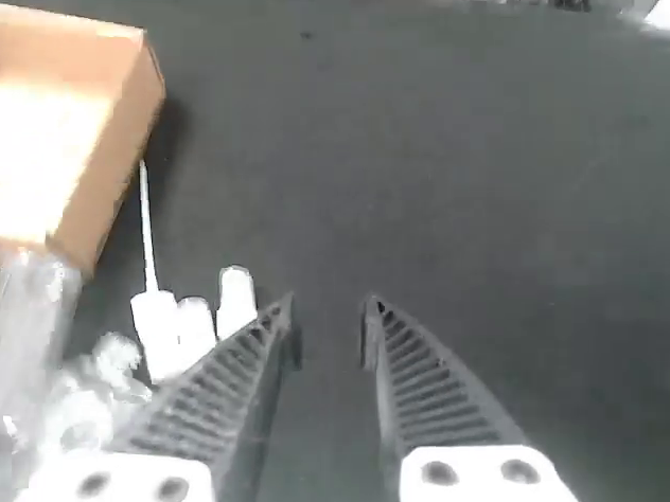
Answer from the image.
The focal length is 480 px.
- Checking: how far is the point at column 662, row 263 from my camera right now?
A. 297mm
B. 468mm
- A. 297mm
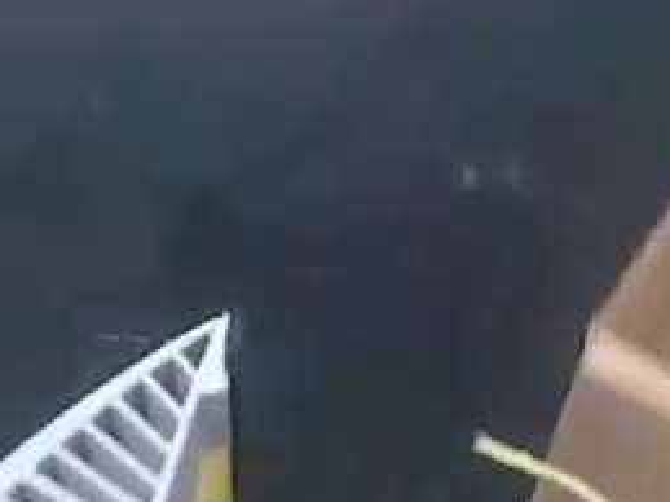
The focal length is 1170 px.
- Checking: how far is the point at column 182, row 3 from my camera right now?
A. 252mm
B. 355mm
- B. 355mm
